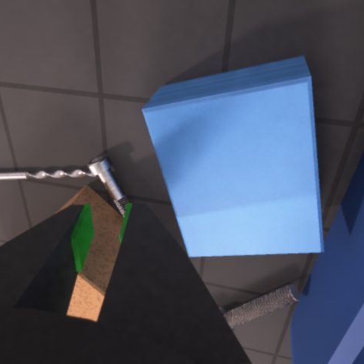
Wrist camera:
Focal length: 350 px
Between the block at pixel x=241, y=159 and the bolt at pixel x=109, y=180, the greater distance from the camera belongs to the bolt.
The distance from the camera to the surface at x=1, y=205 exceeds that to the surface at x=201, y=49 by 59 mm.
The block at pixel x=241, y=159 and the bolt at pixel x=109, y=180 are 60 mm apart.
